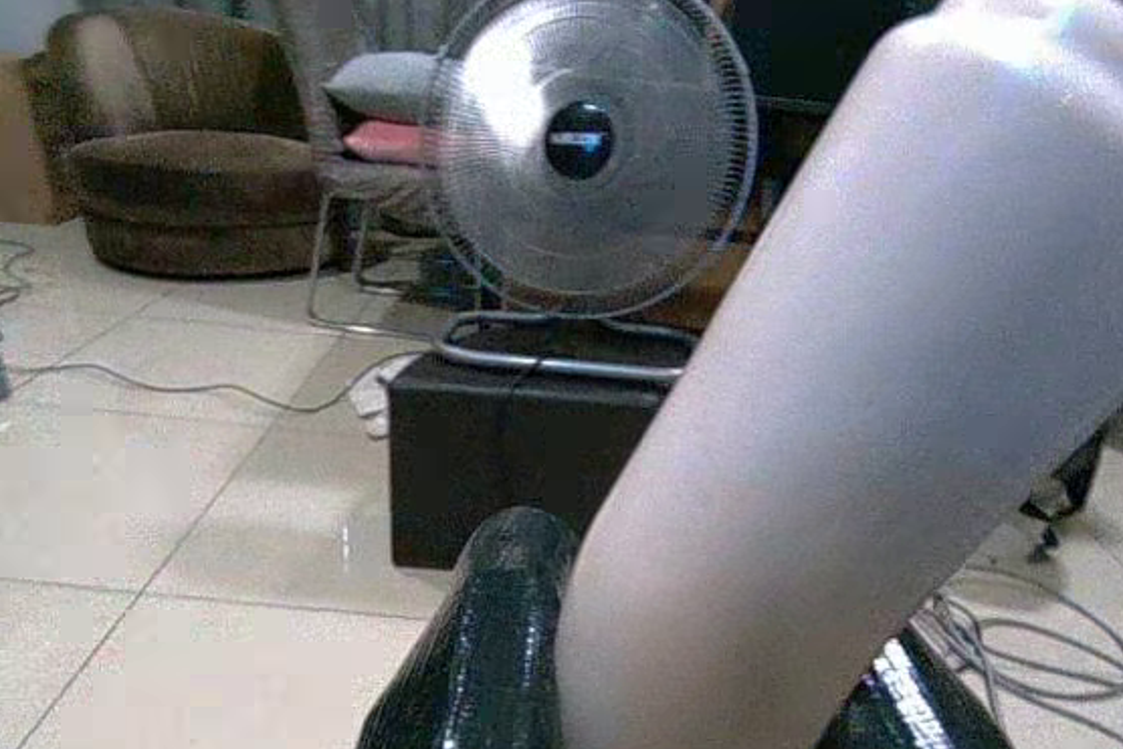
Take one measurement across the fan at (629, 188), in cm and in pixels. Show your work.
Physical size ≈ 40.0 cm
Opposite edges: (431, 188), (748, 188)
Size in pixels = 748 − 431 = 317 px
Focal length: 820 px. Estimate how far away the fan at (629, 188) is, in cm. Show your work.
Distance from the camera = focal length × physical size / size in pixels = 820 × 40.0 / 317 = 103.5 cm
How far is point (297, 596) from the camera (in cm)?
107.5
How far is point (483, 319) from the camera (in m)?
1.239
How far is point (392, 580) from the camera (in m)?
1.121
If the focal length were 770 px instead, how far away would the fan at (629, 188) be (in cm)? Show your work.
Distance from the camera = focal length × physical size / size in pixels = 770 × 40.0 / 317 = 97.2 cm
